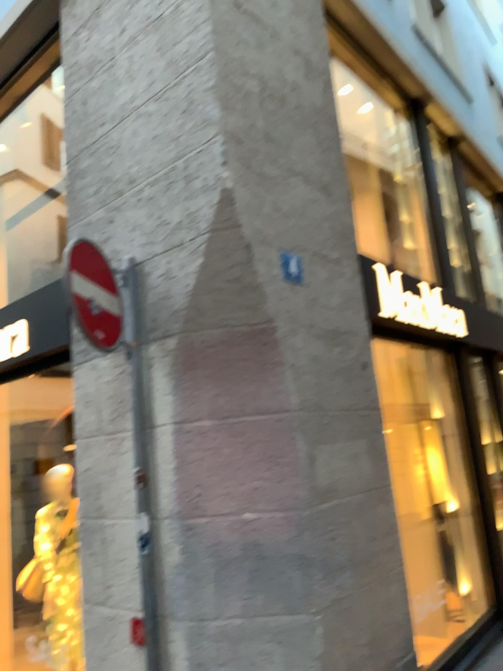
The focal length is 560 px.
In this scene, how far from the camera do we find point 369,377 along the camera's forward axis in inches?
139

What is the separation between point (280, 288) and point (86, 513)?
1627 mm

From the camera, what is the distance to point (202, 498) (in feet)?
8.73

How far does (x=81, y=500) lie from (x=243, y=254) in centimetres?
166

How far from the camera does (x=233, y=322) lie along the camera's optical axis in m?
2.73

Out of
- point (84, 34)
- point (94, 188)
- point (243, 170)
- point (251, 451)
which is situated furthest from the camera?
point (84, 34)

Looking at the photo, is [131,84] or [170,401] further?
[131,84]

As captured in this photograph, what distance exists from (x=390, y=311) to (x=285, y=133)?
1528 millimetres

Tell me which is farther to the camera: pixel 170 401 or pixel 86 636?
pixel 86 636

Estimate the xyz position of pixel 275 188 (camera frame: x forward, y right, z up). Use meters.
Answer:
(3.08, 0.14, 0.76)

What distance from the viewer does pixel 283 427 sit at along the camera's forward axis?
269 centimetres

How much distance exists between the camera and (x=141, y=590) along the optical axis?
2727 millimetres

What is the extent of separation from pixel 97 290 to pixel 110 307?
12 cm

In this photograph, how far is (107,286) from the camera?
2.84 m

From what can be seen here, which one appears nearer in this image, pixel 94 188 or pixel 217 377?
pixel 217 377

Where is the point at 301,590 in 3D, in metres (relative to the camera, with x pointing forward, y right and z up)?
(2.55, 0.23, -1.18)

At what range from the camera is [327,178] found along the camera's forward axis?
11.9ft

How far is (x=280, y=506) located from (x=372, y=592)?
87cm

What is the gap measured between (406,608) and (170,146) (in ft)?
9.71

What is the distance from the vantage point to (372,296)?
13.0 ft

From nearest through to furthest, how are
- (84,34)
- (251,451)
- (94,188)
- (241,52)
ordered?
(251,451) → (241,52) → (94,188) → (84,34)

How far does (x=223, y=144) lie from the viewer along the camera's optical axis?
9.00ft

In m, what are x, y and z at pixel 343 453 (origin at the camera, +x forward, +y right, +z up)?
(3.09, 0.51, -0.69)
